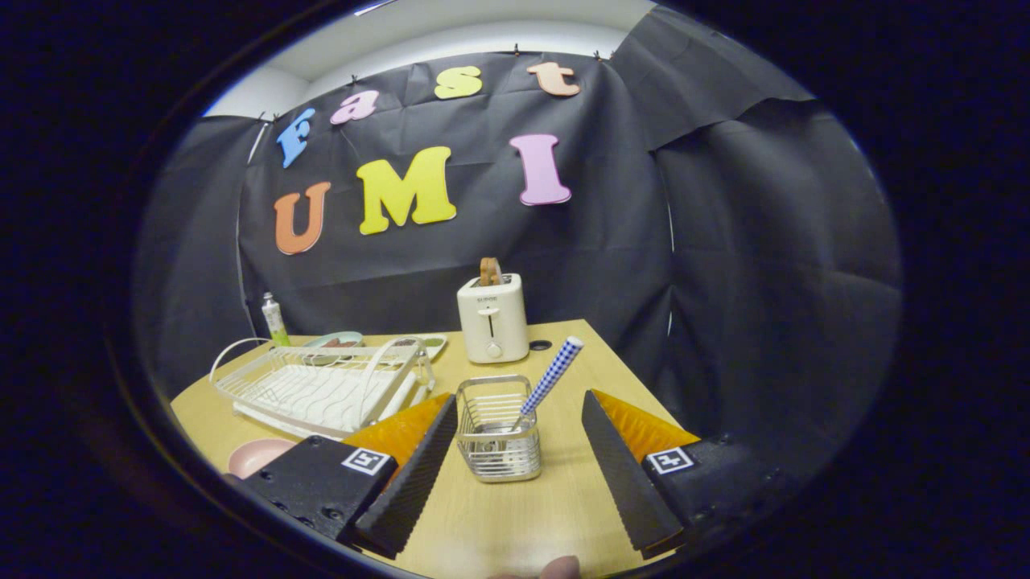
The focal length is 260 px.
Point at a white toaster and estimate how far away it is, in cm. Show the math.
Position in the image: (492, 308)
Opposite edges: (460, 323), (524, 315)
Size in pixels = √((524 − 460)² + (323 − 315)²) = 64 px
Physical size ≈ 12.0 cm
Depth = focal length × physical size / size in pixels = 260 × 12.0 / 64 = 48.8 cm
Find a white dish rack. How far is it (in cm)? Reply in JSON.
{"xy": [319, 399], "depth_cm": 31.3}
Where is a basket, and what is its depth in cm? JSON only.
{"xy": [512, 449], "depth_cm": 20.4}
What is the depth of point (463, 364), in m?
0.491
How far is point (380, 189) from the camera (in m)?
0.707
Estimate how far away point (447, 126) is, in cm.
69.1
